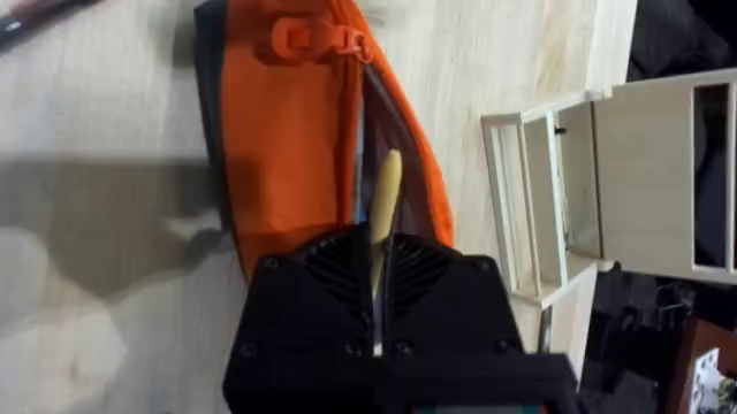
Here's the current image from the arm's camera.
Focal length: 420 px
### I'd like the distance from the camera to the tan pen located at column 382, row 200.
(a) 0.177 m (b) 0.385 m
(a) 0.177 m

### How far does the open bag located at column 289, row 138 lie from the point of view of this shot?
(a) 0.459 m (b) 0.211 m
(b) 0.211 m

### Check if the surface at column 714, row 174 is closer to camera than the surface at column 241, row 206.
(a) Yes (b) No
(b) No

### Camera-to-surface at column 356, row 66 range?
(a) 0.196 m (b) 0.306 m (c) 0.081 m (d) 0.126 m
(a) 0.196 m

### depth check: the surface at column 402, row 59 vs the surface at column 63, row 250, which is farther
(a) the surface at column 63, row 250 (b) the surface at column 402, row 59
(b) the surface at column 402, row 59

### does the camera sit more than 0.09 m from the surface at column 118, row 202
(a) No (b) Yes
(b) Yes

